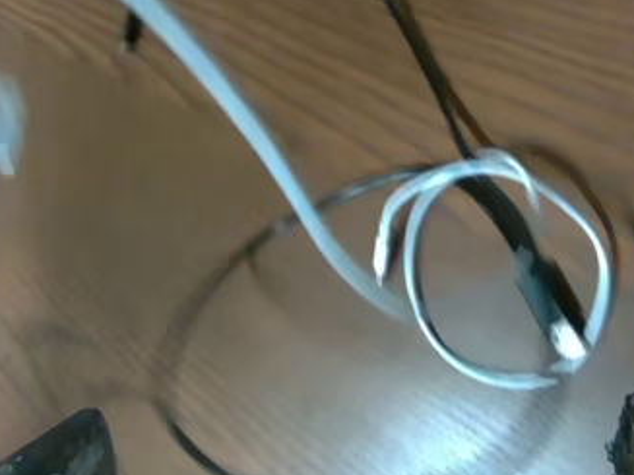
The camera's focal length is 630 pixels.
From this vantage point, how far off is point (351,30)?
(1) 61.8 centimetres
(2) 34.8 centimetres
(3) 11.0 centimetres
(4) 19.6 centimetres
2
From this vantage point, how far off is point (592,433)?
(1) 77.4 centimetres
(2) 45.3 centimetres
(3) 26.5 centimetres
3
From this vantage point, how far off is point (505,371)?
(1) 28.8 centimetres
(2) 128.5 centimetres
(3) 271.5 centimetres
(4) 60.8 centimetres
1
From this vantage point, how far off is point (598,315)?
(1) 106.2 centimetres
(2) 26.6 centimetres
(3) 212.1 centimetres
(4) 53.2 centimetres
2
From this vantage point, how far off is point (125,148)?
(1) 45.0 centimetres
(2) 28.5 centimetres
1
